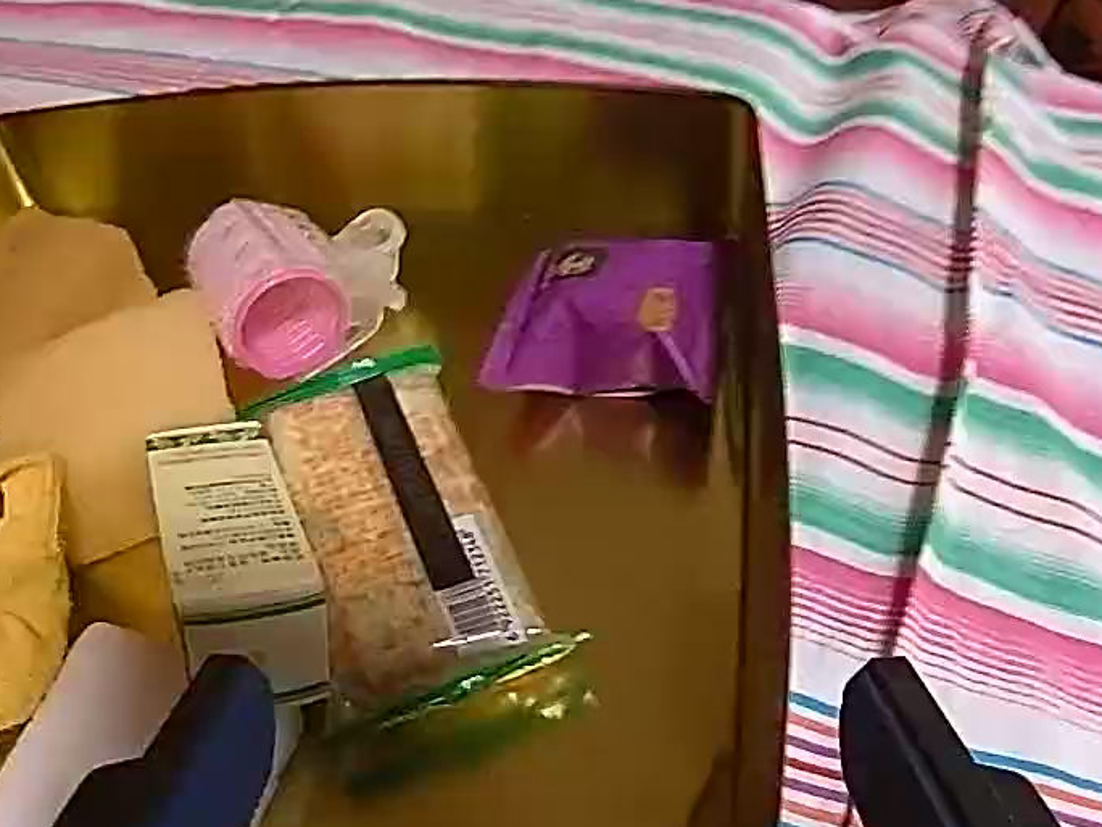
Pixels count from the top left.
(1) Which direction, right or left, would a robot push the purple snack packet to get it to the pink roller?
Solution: left
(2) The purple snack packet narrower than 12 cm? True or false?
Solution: true
